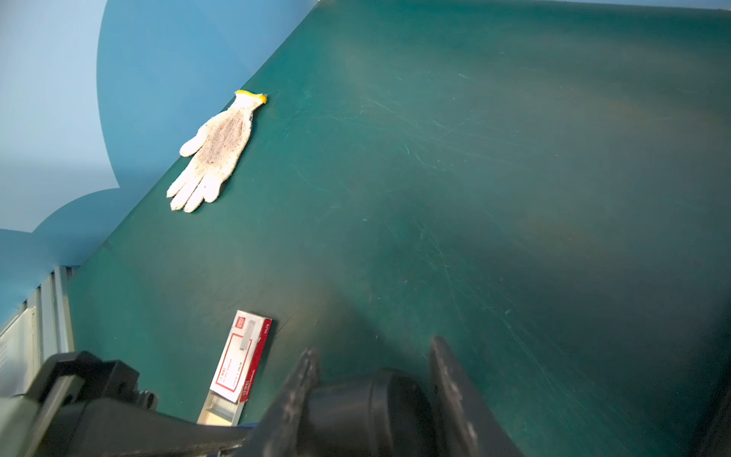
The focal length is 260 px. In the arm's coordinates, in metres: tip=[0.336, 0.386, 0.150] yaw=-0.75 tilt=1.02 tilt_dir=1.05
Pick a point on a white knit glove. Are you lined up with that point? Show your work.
White knit glove: at (219, 141)
Where the gripper would land, going straight down: (425, 358)
Error right in the image ≈ -0.308 m
Error up in the image ≈ 0.305 m
Image right, in the arm's axes = (cos(yaw), sin(yaw)) = (cos(-0.75), sin(-0.75)) = (0.732, -0.682)
Image up, in the arm's axes = (-sin(yaw), cos(yaw)) = (0.682, 0.732)
Move = error right × image right + error up × image up = -0.308 × (0.732, -0.682) + 0.305 × (0.682, 0.732) = (-0.017, 0.433) m
New position = tip + move = (0.336, 0.386) + (-0.017, 0.433) = (0.319, 0.819) m
Distance to move = √((-0.017)² + 0.433²) = 0.433 m
Lined up (within 0.02 m)? 0.433 ≥ 0.02, so no
